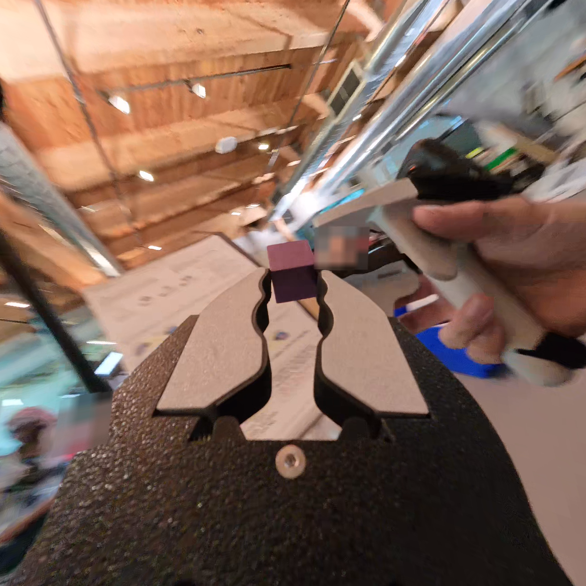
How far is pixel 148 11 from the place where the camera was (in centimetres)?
195.3

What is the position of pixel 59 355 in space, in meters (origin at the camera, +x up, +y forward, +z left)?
(-0.153, 0.602, 0.571)

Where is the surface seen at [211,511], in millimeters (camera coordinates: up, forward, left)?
(-38, 43, 14)

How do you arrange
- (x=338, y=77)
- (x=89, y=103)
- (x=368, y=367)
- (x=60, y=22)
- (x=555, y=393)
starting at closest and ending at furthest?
(x=368, y=367) < (x=555, y=393) < (x=60, y=22) < (x=89, y=103) < (x=338, y=77)

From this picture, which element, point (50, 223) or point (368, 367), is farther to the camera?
point (50, 223)

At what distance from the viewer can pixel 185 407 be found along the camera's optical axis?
6.2 cm

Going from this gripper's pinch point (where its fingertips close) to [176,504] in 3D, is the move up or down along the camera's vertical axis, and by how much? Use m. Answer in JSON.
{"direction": "down", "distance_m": 0.048}

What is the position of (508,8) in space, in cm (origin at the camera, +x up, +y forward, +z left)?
(446.2, 385.0, -337.2)

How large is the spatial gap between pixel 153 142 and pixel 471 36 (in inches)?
211.99

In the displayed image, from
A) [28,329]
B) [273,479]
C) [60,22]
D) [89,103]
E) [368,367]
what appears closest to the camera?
[273,479]

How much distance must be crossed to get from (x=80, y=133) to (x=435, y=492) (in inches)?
150.49

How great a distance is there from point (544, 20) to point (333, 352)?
7.266 m

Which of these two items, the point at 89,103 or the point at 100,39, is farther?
the point at 89,103

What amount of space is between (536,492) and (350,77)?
4338mm

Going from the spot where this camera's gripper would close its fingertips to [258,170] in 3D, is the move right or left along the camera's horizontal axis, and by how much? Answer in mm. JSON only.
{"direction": "left", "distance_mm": 691}

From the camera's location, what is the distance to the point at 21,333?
4.899m

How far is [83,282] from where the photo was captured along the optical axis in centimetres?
440.1

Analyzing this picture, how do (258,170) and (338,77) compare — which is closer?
(338,77)

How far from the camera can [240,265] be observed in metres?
0.525

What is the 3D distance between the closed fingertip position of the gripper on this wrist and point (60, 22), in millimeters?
2885

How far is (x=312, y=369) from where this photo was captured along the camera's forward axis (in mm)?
399

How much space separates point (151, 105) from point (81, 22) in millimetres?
1052

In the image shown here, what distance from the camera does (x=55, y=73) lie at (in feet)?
5.506

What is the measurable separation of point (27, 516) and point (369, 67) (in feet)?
15.870

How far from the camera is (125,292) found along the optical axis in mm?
464

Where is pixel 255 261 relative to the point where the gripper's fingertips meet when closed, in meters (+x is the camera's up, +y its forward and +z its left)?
(0.058, 0.393, 0.082)

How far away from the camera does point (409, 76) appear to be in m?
4.573
